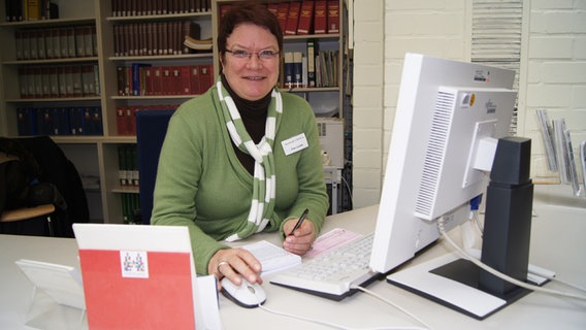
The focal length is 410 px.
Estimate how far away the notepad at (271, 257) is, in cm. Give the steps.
Edges: (242, 247), (301, 261)
True size ≈ 15.1 cm
Size in pixels = √((301 − 242)² + (261 − 247)²) = 61 px
Depth = focal length × true size ÷ size in pixels = 410 × 15.1 ÷ 61 = 101.5 cm
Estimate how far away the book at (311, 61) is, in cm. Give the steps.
Edges: (310, 41), (311, 87)
True size ≈ 38.2 cm
Size in pixels = √((311 − 310)² + (87 − 41)²) = 46 px
Depth = focal length × true size ÷ size in pixels = 410 × 38.2 ÷ 46 = 340.5 cm
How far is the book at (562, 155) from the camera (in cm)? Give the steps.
Edges: (558, 118), (569, 184)
True size ≈ 23.9 cm
Size in pixels = √((569 − 558)² + (184 − 118)²) = 67 px
Depth = focal length × true size ÷ size in pixels = 410 × 23.9 ÷ 67 = 146.3 cm
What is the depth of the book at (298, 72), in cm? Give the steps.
Edges: (297, 51), (298, 87)
True size ≈ 30.1 cm
Size in pixels = √((298 − 297)² + (87 − 51)²) = 36 px
Depth = focal length × true size ÷ size in pixels = 410 × 30.1 ÷ 36 = 342.8 cm
